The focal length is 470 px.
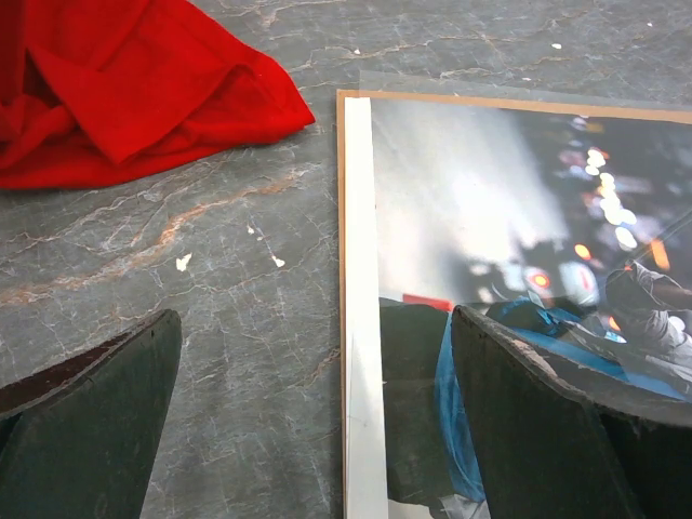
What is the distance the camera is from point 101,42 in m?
0.295

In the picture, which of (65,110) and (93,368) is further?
(65,110)

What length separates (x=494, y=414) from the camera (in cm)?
11.4

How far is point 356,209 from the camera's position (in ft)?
0.836

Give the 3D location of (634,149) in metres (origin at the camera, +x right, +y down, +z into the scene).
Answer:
(0.182, -0.070, 0.304)

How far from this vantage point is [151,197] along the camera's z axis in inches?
9.81

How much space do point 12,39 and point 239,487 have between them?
0.648 ft

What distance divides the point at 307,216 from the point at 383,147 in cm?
6.8

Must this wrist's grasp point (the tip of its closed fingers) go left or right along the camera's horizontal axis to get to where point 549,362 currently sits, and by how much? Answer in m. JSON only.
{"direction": "right", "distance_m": 0.053}

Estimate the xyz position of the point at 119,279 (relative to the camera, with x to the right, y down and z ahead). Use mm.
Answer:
(-110, 10, 221)

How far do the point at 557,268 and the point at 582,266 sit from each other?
14 mm

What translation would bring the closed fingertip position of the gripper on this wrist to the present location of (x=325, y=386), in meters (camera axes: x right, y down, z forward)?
(0.001, 0.037, 0.056)

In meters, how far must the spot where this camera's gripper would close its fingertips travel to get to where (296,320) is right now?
0.073

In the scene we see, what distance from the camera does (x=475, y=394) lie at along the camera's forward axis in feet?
0.421

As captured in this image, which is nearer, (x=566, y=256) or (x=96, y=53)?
(x=566, y=256)

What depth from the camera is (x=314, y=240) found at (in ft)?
0.803

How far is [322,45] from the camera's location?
33.7 centimetres

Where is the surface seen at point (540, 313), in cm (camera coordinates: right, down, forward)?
(9.5, 2.6, 23.3)

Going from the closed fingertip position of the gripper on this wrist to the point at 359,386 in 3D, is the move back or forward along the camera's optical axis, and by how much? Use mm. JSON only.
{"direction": "forward", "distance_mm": 54}

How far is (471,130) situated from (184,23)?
0.696ft

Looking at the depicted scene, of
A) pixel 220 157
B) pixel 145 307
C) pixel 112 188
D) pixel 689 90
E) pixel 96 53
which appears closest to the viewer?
pixel 145 307

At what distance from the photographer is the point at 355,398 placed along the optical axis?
0.657 feet

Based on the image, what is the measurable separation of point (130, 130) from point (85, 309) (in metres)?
0.094

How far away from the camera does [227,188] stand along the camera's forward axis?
0.845 ft

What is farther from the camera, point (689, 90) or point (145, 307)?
point (689, 90)

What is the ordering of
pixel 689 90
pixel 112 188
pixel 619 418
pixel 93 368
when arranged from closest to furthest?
pixel 619 418
pixel 93 368
pixel 112 188
pixel 689 90

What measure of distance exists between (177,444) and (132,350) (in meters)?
0.096
